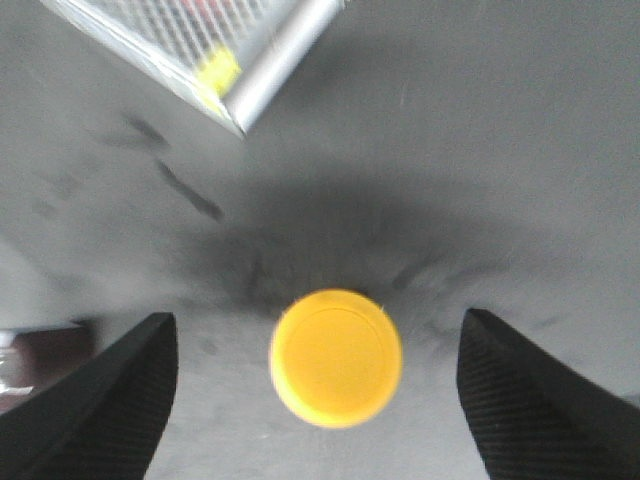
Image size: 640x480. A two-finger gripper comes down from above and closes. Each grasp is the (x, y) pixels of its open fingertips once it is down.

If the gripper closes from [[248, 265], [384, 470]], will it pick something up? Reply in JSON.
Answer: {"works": true}

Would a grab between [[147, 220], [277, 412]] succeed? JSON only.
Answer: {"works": false, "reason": "slips"}

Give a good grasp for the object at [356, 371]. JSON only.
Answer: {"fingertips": [[249, 347], [424, 348]]}

